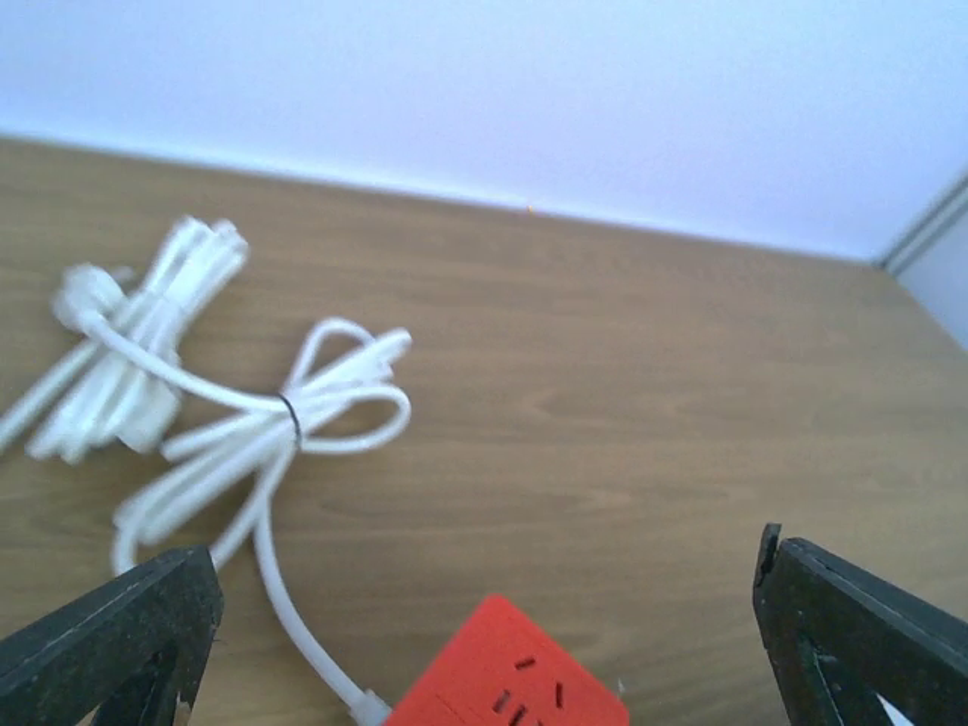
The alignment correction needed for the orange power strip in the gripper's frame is 0.6 cm to the right and 9.2 cm down.
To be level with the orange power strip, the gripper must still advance 5.3 cm.
